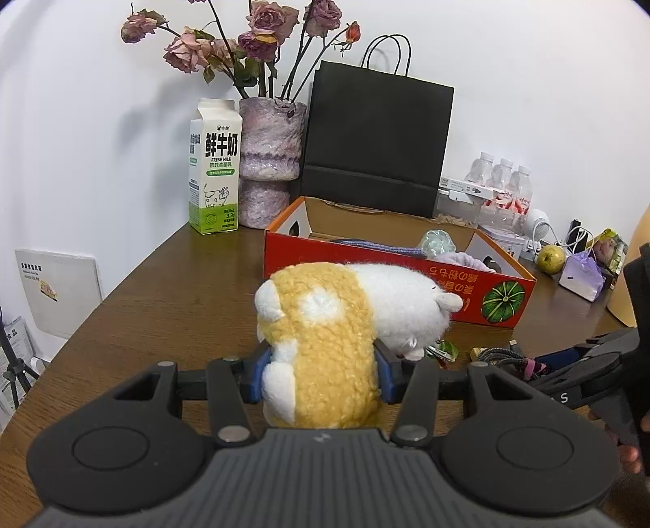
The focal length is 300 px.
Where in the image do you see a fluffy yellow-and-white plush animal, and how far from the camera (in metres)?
(341, 320), 0.131 metres

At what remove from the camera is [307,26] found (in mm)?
358

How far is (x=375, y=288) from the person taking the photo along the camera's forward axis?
0.15 m

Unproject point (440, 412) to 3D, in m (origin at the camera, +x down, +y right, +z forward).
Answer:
(0.110, 0.091, 0.205)

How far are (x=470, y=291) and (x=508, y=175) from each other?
47.8 cm

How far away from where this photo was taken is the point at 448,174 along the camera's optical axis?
642 millimetres

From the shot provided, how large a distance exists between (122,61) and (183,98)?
0.737 feet

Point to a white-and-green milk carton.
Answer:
(215, 166)

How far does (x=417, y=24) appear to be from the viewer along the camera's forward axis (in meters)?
0.49

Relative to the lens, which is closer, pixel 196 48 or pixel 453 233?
pixel 196 48

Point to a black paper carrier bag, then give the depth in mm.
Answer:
[377, 142], 503 mm

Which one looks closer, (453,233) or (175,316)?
(175,316)

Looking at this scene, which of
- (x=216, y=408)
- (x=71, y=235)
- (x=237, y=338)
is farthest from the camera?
(x=71, y=235)

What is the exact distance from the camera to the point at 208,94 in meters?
0.54

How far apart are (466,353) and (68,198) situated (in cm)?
95.0

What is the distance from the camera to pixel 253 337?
0.889 ft

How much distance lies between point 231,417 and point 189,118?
674mm

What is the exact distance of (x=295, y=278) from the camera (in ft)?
0.47

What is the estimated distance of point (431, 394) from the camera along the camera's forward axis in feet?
0.25

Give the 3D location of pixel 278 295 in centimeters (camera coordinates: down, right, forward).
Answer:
(1.1, -2.0, 13.7)
